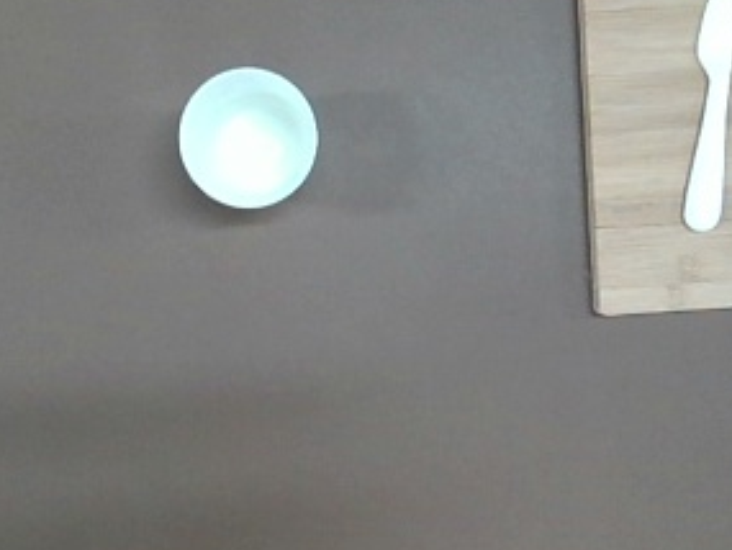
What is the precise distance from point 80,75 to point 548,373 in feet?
1.15

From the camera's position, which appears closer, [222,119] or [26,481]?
[222,119]

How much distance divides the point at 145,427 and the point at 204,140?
20.0cm

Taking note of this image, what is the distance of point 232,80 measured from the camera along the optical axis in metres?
0.56

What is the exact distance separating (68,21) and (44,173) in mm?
95

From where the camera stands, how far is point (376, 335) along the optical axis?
0.64m

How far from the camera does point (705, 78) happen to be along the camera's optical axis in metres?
0.62

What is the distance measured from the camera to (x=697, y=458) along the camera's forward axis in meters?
0.64

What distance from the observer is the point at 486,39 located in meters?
0.63

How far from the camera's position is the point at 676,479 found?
0.64m

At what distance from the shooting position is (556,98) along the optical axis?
2.072 ft

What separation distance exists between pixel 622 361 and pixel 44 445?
0.38 metres

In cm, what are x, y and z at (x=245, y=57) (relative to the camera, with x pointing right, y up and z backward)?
(-7.6, 13.5, -63.1)

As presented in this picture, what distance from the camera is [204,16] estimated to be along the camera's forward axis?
630 millimetres

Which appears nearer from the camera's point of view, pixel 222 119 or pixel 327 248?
pixel 222 119

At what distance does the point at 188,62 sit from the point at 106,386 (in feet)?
0.70

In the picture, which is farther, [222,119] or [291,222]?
[291,222]

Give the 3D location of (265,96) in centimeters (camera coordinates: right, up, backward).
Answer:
(-5.6, 9.8, -55.9)

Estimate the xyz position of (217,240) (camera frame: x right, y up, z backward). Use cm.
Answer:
(-9.5, 2.1, -63.5)

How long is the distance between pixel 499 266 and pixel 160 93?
0.786 feet

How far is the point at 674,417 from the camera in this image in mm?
639
